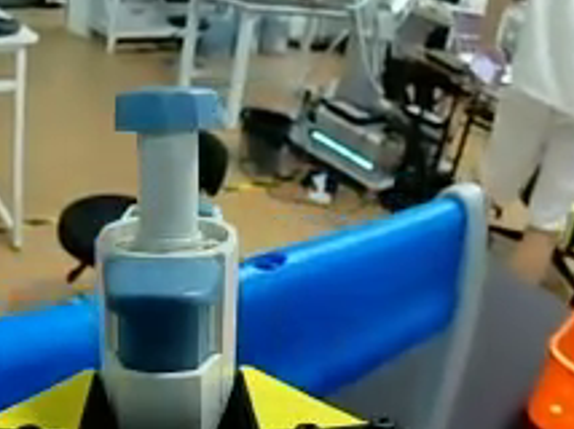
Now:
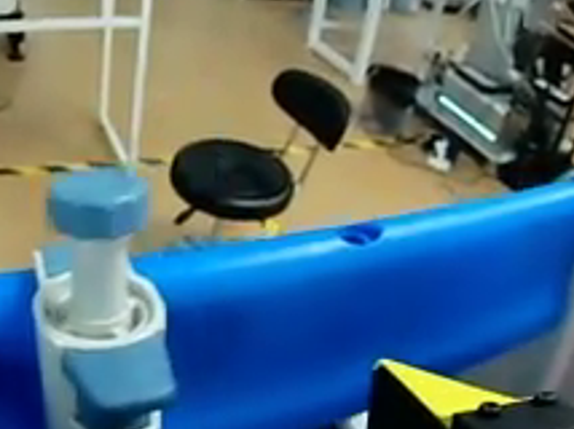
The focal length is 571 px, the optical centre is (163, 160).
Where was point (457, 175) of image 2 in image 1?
[338, 206]
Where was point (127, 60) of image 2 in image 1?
[5, 123]
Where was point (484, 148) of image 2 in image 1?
[362, 178]
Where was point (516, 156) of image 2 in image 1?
[395, 182]
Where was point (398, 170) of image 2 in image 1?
[279, 207]
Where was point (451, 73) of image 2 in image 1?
[323, 109]
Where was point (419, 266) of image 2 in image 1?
[323, 286]
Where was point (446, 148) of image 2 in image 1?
[325, 182]
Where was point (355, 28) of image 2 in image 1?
[224, 74]
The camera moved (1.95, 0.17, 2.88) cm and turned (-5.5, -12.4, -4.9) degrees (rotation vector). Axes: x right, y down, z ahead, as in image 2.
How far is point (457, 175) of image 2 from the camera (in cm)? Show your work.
Match in image 1: (338, 206)
Lens distortion: too large to triangulate
Depth: about 225.9 cm
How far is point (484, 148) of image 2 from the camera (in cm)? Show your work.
Match in image 1: (362, 178)
Lens distortion: too large to triangulate
Depth: about 226.1 cm
